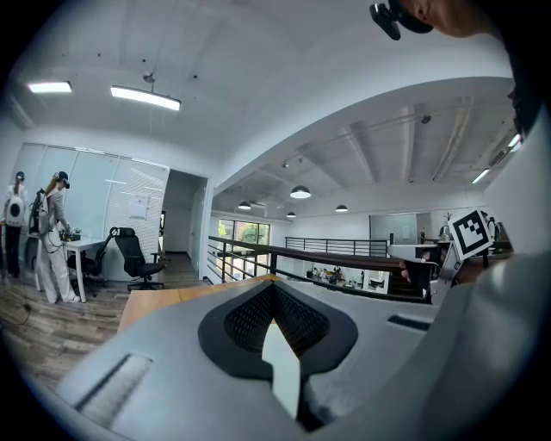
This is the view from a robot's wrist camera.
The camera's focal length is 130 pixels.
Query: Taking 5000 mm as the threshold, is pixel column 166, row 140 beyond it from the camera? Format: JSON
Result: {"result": false}
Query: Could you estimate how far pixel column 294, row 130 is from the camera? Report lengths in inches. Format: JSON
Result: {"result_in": 46.8}
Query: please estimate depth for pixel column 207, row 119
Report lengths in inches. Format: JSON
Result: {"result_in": 90.1}
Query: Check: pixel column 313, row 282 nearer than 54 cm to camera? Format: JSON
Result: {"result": false}
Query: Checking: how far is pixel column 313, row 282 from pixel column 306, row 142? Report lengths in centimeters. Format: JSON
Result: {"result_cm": 138.4}
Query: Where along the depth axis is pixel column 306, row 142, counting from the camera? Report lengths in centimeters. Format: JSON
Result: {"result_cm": 129.1}
